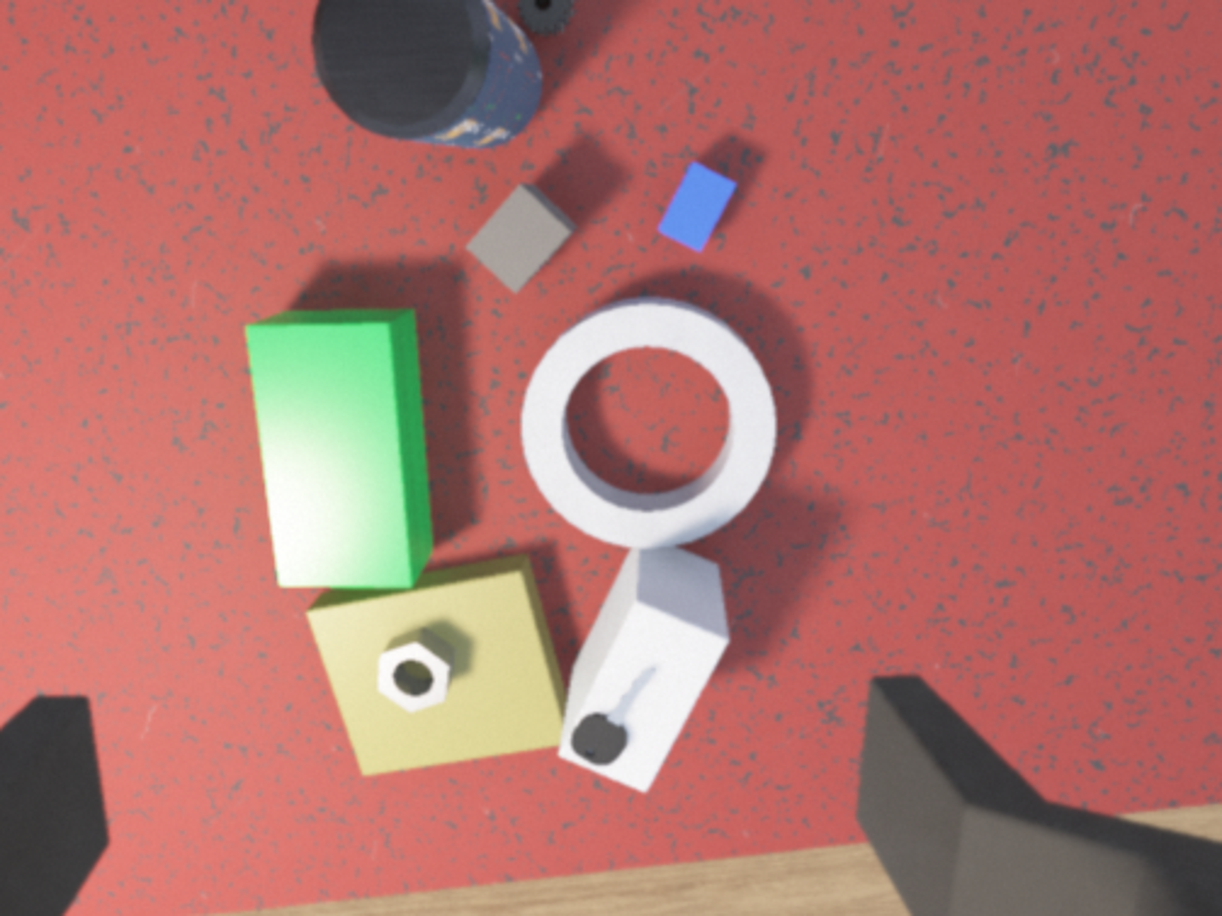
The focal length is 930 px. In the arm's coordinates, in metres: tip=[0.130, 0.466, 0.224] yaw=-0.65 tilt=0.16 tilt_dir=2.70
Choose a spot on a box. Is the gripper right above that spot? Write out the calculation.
Box: pixel (645, 632)
Going straight down, the gripper lands at: (609, 342)
Gap right in the picture ≈ 0.019 m
Gap up in the picture ≈ -0.110 m
Picture right, in the arm's axes = (cos(yaw), sin(yaw)) = (cos(-0.65), sin(-0.65)) = (0.796, -0.605)
Picture up, in the arm's axes = (-sin(yaw), cos(yaw)) = (0.605, 0.796)
Move = gap right * picture right + gap up * picture up = 0.019 * (0.796, -0.605) + (-0.110) * (0.605, 0.796) = (-0.051, -0.099) m
Goal = tip + move = (0.130, 0.466) + (-0.051, -0.099) = (0.079, 0.367) m
Distance to move = sqrt((-0.051)^2 + (-0.099)^2) = 0.111 m
Lined up (within 0.02 m)? 0.111 >= 0.02, so no
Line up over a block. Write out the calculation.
Block: pixel (521, 236)
Going straight down, the gripper lands at: (609, 342)
Gap right in the picture ≈ -0.036 m
Gap up in the picture ≈ 0.044 m
Picture right, in the arm's axes = (cos(yaw), sin(yaw)) = (cos(-0.65), sin(-0.65)) = (0.796, -0.605)
Picture up, in the arm's axes = (-sin(yaw), cos(yaw)) = (0.605, 0.796)
Move = gap right * picture right + gap up * picture up = -0.036 * (0.796, -0.605) + 0.044 * (0.605, 0.796) = (-0.002, 0.057) m
Goal = tip + move = (0.130, 0.466) + (-0.002, 0.057) = (0.128, 0.523) m
Distance to move = sqrt((-0.002)^2 + 0.057^2) = 0.057 m
Lined up to begin with (within 0.02 m)? 0.057 >= 0.02, so no
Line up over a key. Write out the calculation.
Key: pixel (608, 727)
Going straight down, the gripper lands at: (609, 342)
Gap right in the picture ≈ 0.006 m
Gap up in the picture ≈ -0.153 m
Picture right, in the arm's axes = (cos(yaw), sin(yaw)) = (cos(-0.65), sin(-0.65)) = (0.796, -0.605)
Picture up, in the arm's axes = (-sin(yaw), cos(yaw)) = (0.605, 0.796)
Move = gap right * picture right + gap up * picture up = 0.006 * (0.796, -0.605) + (-0.153) * (0.605, 0.796) = (-0.088, -0.125) m
Goal = tip + move = (0.130, 0.466) + (-0.088, -0.125) = (0.042, 0.341) m
Distance to move = sqrt((-0.088)^2 + (-0.125)^2) = 0.153 m
Lined up to begin with (within 0.02 m)? 0.153 >= 0.02, so no
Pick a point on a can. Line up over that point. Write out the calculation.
Can: pixel (421, 52)
Going straight down, the gripper lands at: (609, 342)
Gap right in the picture ≈ -0.050 m
Gap up in the picture ≈ 0.102 m
Picture right, in the arm's axes = (cos(yaw), sin(yaw)) = (cos(-0.65), sin(-0.65)) = (0.796, -0.605)
Picture up, in the arm's axes = (-sin(yaw), cos(yaw)) = (0.605, 0.796)
Move = gap right * picture right + gap up * picture up = -0.050 * (0.796, -0.605) + 0.102 * (0.605, 0.796) = (0.022, 0.111) m
Goal = tip + move = (0.130, 0.466) + (0.022, 0.111) = (0.152, 0.577) m
Distance to move = sqrt(0.022^2 + 0.111^2) = 0.113 m
Lined up to begin with (within 0.02 m)? 0.113 >= 0.02, so no
